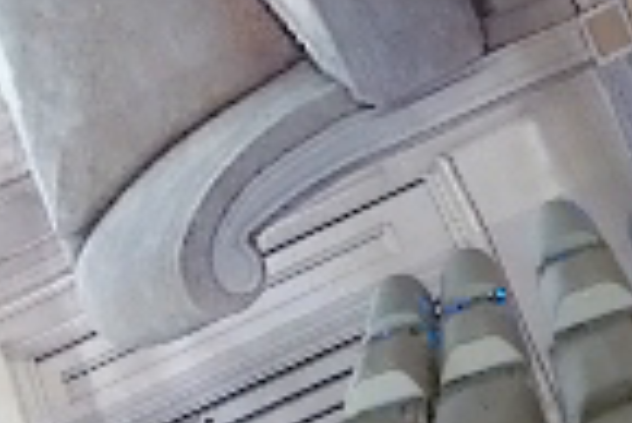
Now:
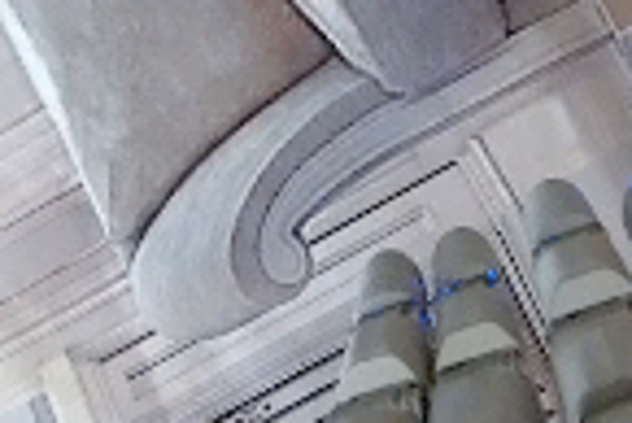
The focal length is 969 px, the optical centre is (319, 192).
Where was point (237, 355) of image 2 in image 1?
[181, 364]
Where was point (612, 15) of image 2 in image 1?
[595, 40]
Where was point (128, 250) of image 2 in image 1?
[74, 246]
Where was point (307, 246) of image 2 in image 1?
[261, 256]
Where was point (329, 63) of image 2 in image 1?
[298, 66]
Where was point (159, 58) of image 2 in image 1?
[120, 47]
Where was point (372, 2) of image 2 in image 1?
[347, 6]
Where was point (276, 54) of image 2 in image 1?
[244, 52]
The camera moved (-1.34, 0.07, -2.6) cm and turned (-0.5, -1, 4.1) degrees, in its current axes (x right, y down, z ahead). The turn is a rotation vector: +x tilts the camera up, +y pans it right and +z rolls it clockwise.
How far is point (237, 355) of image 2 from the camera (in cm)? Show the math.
Match in image 1: (181, 364)
Lens distortion: small, but non-square pixels can throw off triangulation
Estimated depth ≈ 58.7 cm
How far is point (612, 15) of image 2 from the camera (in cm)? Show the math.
Match in image 1: (595, 40)
Lens distortion: small, but non-square pixels can throw off triangulation
Estimated depth ≈ 57.4 cm
